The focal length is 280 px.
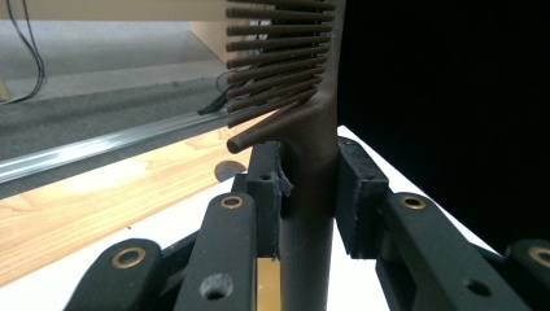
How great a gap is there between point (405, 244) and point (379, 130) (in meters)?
1.207

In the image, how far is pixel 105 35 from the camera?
1.658 m

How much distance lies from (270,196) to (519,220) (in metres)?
1.095

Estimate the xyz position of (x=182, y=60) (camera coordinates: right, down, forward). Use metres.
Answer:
(-0.575, -0.592, 1.738)

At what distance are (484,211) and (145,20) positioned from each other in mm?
1669

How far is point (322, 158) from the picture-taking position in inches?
3.52

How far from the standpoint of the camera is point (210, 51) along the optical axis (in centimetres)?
192.6

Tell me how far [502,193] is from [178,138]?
124.0cm

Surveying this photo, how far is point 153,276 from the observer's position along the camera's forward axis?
5.6cm

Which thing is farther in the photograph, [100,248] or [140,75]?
[140,75]

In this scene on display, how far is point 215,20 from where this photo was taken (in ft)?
5.744

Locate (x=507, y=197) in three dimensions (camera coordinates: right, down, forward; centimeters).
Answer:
(72.1, 13.0, 86.5)

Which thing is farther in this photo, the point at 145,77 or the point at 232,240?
the point at 145,77

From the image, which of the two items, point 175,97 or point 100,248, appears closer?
point 100,248

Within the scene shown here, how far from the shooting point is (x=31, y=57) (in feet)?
4.032

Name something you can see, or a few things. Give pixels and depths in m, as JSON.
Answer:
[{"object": "dark comb", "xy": [305, 97], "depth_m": 0.083}]

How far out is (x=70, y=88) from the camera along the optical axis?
1.292 meters

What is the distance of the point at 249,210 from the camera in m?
0.071
